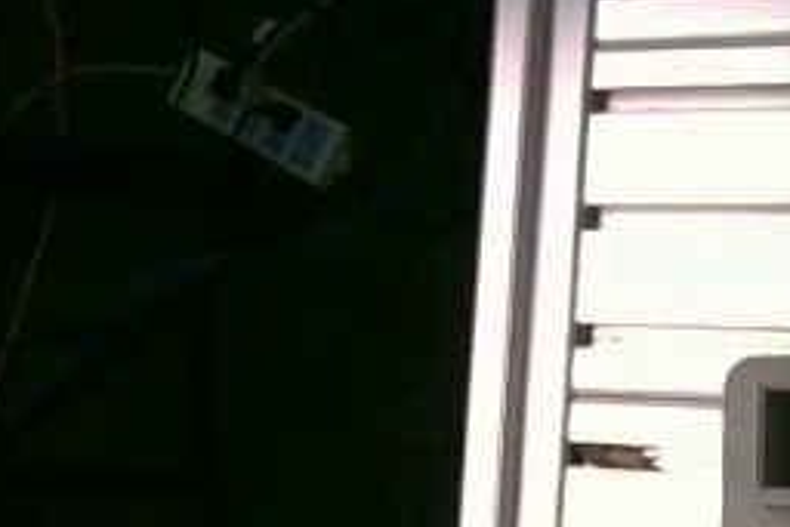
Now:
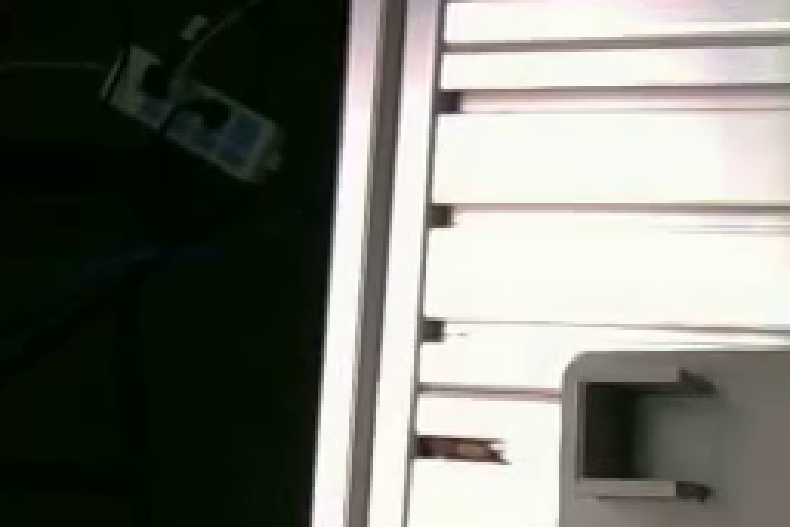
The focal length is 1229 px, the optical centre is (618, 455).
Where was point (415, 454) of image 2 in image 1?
[566, 462]
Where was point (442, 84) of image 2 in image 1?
[593, 83]
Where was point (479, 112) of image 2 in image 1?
[630, 111]
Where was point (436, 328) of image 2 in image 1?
[587, 332]
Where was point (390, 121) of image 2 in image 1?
[539, 121]
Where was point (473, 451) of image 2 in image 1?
[626, 458]
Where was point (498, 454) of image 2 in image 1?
[651, 461]
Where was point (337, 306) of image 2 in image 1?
[486, 311]
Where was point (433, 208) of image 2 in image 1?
[584, 209]
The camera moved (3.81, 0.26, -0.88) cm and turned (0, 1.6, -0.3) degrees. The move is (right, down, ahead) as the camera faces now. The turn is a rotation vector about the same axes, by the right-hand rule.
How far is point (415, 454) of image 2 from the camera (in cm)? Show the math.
Same point in image 1: (566, 462)
Lens distortion: small
With the camera's turn undone = (566, 462) rotated by (0, -1.6, 0.3) degrees = (532, 462)
Shift in x = 532 - 415 = 117 px
Pixels from centre = 532 - 618 = -86 px
Depth = (focal length * move right - pixels from centre * move ahead) / shift = (1229 * 3.81 - (-86) * (-0.88)) / 117 = (4682.49 - 75.68) / 117 = 4606.81 / 117 = 39.4 cm
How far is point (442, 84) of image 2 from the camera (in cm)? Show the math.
Same point in image 1: (593, 83)
Lens distortion: small
With the camera's turn undone = (593, 83) rotated by (0, -1.6, 0.3) degrees = (561, 82)
Shift in x = 561 - 442 = 119 px
Pixels from centre = 561 - 618 = -57 px
Depth = (focal length * move right - pixels from centre * move ahead) / shift = (1229 * 3.81 - (-57) * (-0.88)) / 119 = (4682.49 - 50.16) / 119 = 4632.33 / 119 = 38.9 cm
